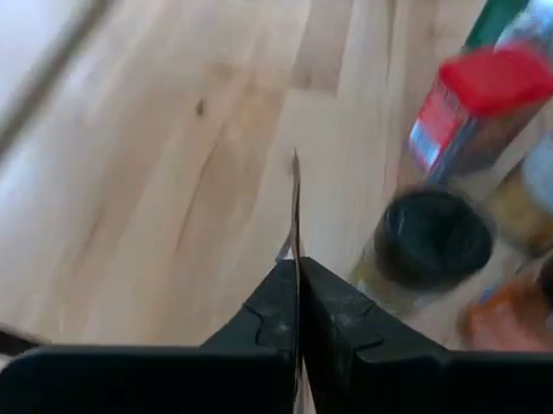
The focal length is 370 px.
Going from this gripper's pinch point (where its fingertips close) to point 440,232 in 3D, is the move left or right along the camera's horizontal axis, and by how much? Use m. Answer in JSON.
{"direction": "right", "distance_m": 0.064}

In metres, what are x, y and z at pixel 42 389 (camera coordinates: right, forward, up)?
(-0.023, 0.036, -0.018)

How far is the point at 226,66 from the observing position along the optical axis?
357 millimetres

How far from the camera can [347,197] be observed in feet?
0.939

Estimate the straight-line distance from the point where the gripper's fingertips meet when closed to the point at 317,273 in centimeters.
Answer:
1.8

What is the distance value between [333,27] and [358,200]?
206 mm

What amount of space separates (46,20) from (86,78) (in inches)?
4.58

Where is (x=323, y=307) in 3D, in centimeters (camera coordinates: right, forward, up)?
(0.9, 7.4, -2.0)

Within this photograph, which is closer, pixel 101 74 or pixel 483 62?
pixel 483 62

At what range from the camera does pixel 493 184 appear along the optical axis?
294mm

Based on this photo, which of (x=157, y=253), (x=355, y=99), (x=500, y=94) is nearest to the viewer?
(x=500, y=94)

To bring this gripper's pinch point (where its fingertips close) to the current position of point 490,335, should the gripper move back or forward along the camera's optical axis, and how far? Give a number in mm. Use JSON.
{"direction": "forward", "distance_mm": 99}

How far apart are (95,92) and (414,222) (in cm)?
31.1

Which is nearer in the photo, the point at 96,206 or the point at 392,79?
the point at 96,206

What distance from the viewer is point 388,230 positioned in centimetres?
15.9

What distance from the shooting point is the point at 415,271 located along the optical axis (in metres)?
0.156

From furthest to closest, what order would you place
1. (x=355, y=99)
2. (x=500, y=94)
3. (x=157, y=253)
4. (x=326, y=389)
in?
1. (x=355, y=99)
2. (x=157, y=253)
3. (x=500, y=94)
4. (x=326, y=389)

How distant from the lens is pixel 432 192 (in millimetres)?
167

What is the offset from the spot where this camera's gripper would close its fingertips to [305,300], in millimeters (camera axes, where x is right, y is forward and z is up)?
(2, -24, -2)

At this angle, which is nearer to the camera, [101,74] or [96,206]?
[96,206]

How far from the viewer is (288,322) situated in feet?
0.227

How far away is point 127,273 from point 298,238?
12.2cm

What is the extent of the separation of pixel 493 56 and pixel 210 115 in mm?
213

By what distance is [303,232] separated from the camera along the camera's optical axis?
0.271 m

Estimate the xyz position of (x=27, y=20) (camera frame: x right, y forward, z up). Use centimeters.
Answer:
(-27.4, 39.3, 20.5)

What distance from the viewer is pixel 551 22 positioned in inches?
9.55

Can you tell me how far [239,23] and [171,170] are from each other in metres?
0.193
